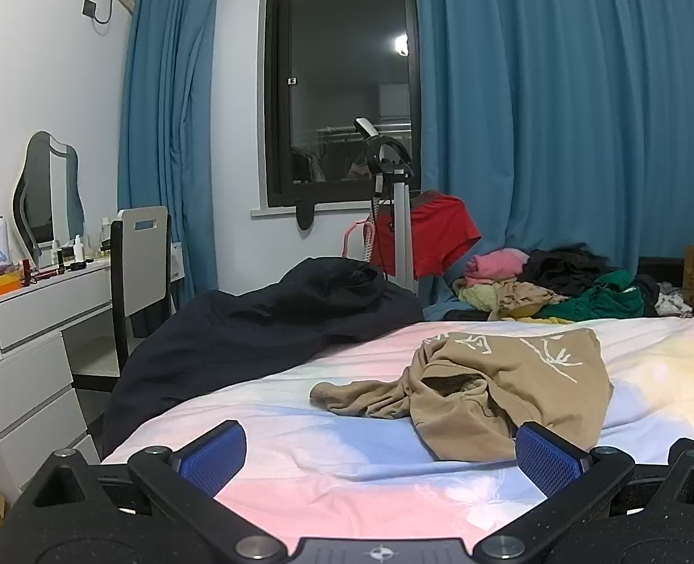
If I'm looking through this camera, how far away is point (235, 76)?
Roughly 1.818 m from the viewpoint.
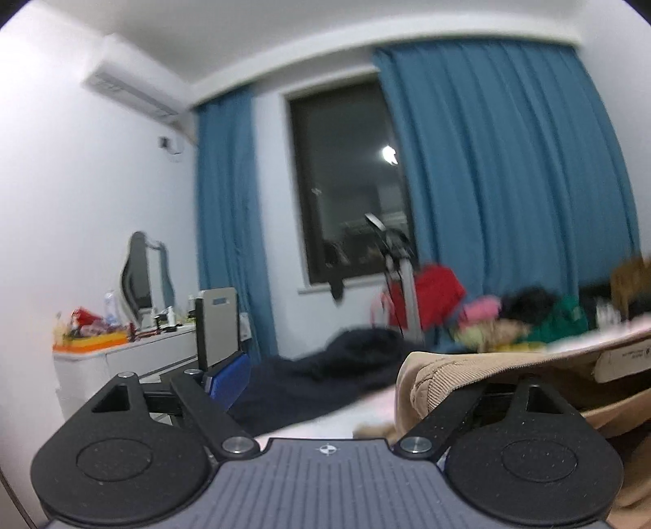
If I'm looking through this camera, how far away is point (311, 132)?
Roughly 2.025 m from the viewpoint.
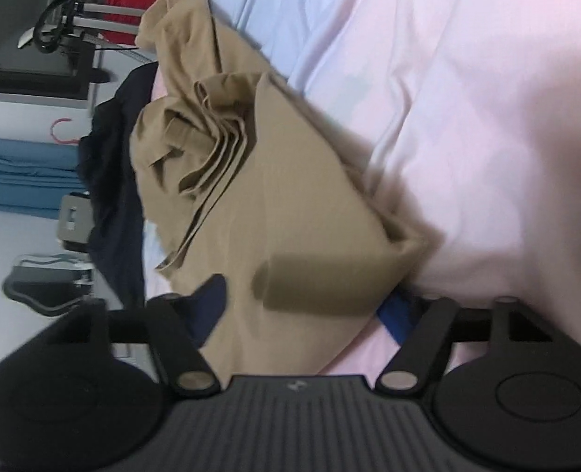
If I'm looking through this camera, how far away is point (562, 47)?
Roughly 0.075 m from the viewpoint.
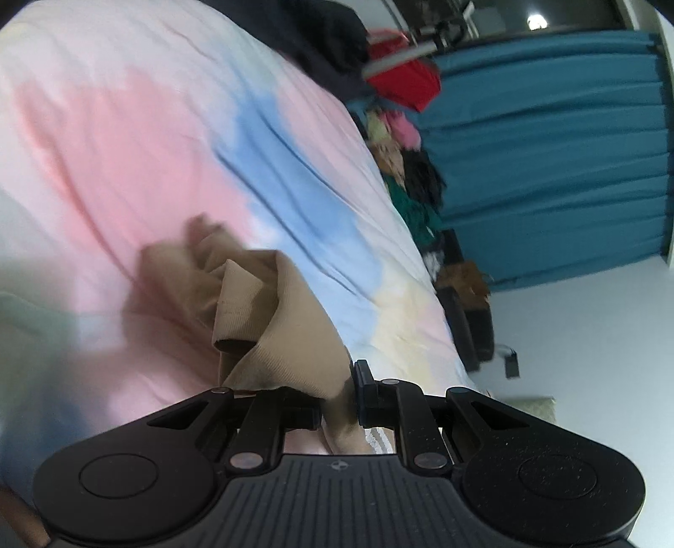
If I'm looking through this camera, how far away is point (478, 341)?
Roughly 1.857 m from the viewpoint.
